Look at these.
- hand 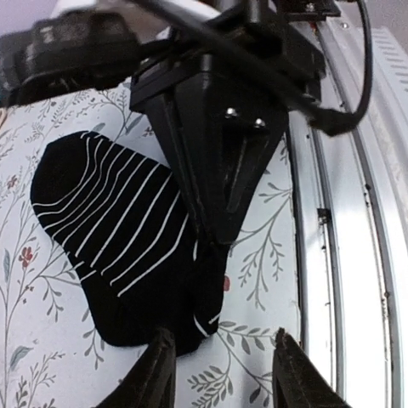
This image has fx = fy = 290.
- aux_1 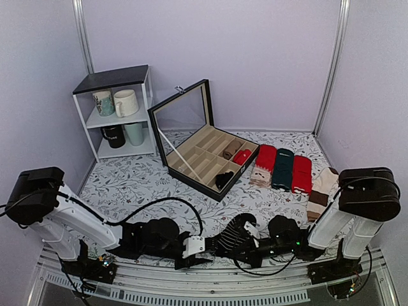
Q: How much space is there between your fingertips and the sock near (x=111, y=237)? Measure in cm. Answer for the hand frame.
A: Approx. 10.2 cm
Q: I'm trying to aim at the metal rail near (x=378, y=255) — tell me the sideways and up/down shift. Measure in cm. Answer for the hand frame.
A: 8.3 cm to the right / 0.1 cm up
